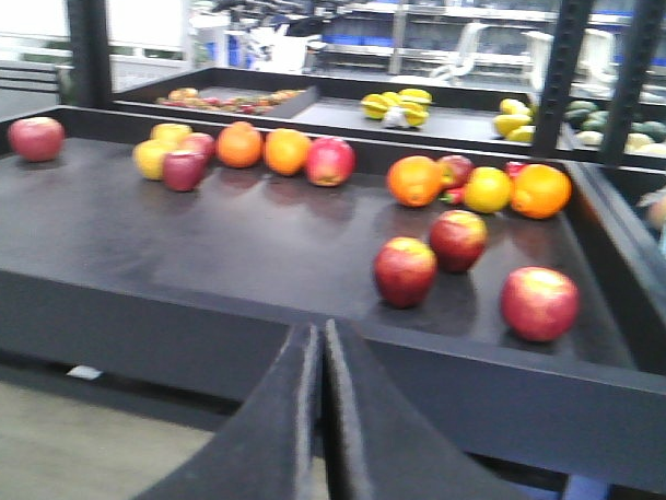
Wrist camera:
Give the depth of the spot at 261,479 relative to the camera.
Around 68 millimeters.
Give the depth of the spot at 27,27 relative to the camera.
Around 2042 millimeters.
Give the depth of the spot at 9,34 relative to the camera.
Around 2078 millimeters.
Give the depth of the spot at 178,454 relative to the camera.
Around 697 millimeters.
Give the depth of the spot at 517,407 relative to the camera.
Around 470 millimeters.
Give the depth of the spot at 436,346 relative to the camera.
Around 475 millimeters.
